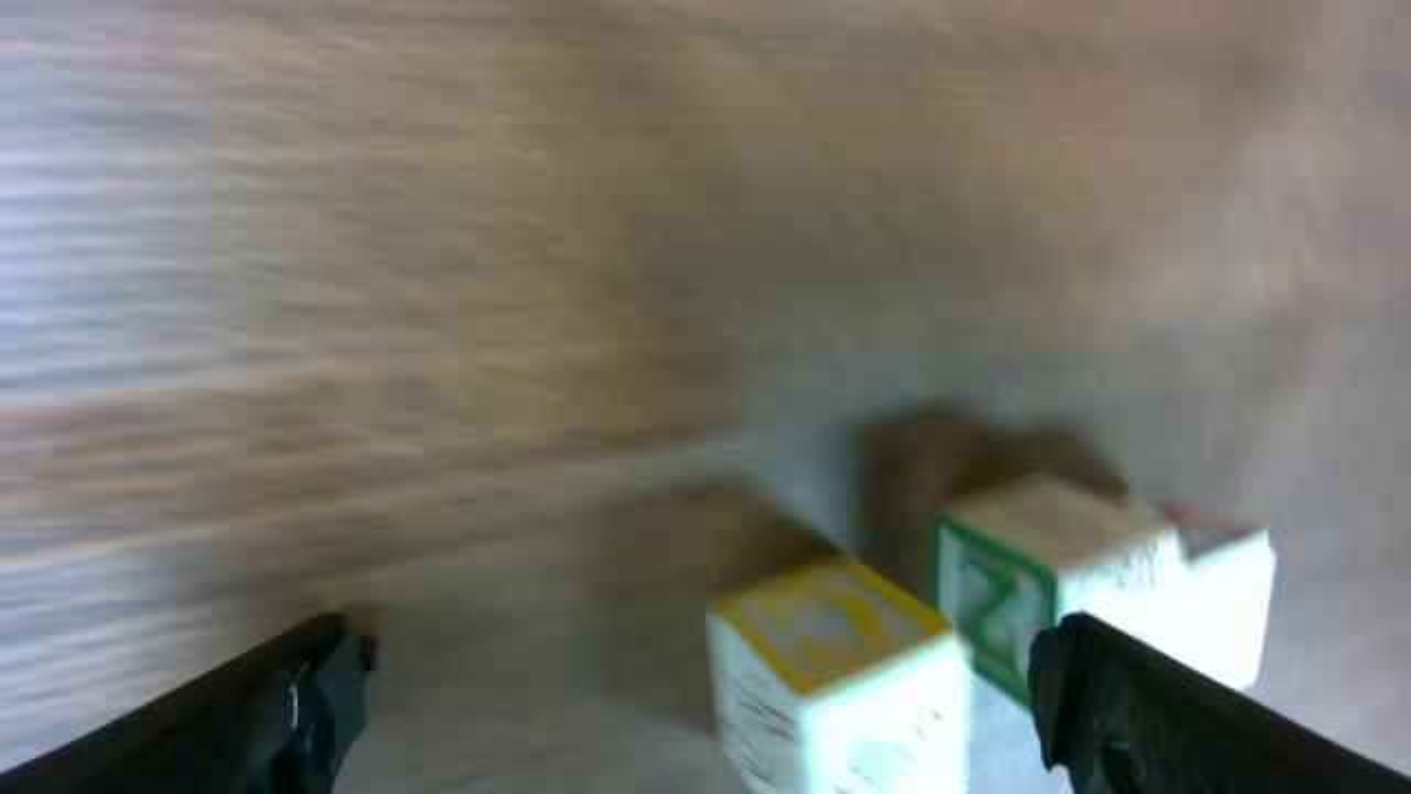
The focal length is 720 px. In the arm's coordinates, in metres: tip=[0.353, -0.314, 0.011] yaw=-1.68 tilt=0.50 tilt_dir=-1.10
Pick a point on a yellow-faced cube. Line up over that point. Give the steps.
Yellow-faced cube: pixel (841, 669)
Going straight down, the gripper lands at: (641, 580)
Offset right in the picture ~ 0.021 m
Offset up in the picture ~ -0.007 m
Picture right, in the arm's axes = (cos(yaw), sin(yaw)) = (cos(-1.68), sin(-1.68)) = (-0.109, -0.994)
Picture up, in the arm's axes = (-sin(yaw), cos(yaw)) = (0.994, -0.109)
Move = offset right * picture right + offset up * picture up = 0.021 * (-0.109, -0.994) + (-0.007) * (0.994, -0.109) = (-0.009, -0.020) m
Goal = tip + move = (0.353, -0.314) + (-0.009, -0.020) = (0.344, -0.334) m
Distance to move = sqrt((-0.009)**2 + (-0.020)**2) = 0.022 m
Lined up before the move (within 0.02 m)? 0.022 >= 0.02, so no
